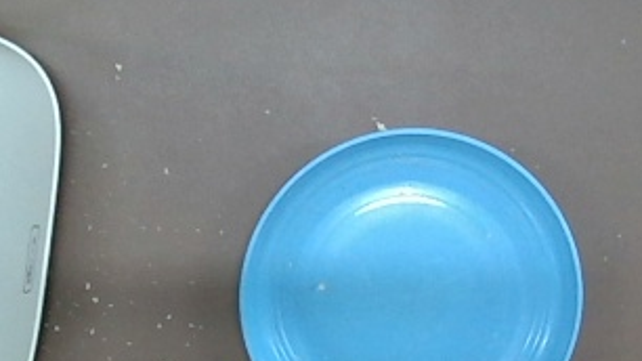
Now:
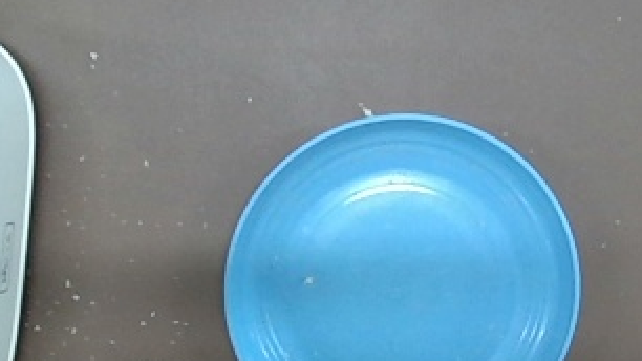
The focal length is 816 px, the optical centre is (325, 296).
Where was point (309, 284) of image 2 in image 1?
[321, 290]
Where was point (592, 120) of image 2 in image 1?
[596, 138]
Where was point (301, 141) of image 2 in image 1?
[316, 153]
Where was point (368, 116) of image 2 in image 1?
[381, 130]
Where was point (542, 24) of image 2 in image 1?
[549, 45]
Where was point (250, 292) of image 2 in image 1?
[264, 297]
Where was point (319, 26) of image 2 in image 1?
[336, 43]
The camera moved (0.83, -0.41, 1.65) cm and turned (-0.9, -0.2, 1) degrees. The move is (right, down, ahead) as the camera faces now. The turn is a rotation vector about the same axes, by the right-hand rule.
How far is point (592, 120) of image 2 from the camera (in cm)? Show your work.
Same point in image 1: (596, 138)
Lens distortion: small
Without the rotation = (596, 138) rotated by (0.9, 0.2, -1) degrees = (597, 120)
Shift in x = 597 − 592 = 5 px, too small to triangulate
Estimated depth ≈ 46.5 cm
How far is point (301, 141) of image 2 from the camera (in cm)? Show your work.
Same point in image 1: (316, 153)
Lens distortion: small
Without the rotation = (316, 153) rotated by (0.9, 0.2, -1) degrees = (316, 140)
Shift in x = 316 − 301 = 15 px
Pixels from centre = 316 − 325 = -9 px
Depth = (focal length × move right − pixels from centre × move ahead) / shift = (816 × 0.83 − (-9) × 1.65) / 15 = (677.28 − (-14.85)) / 15 = 692.13 / 15 = 46.1 cm
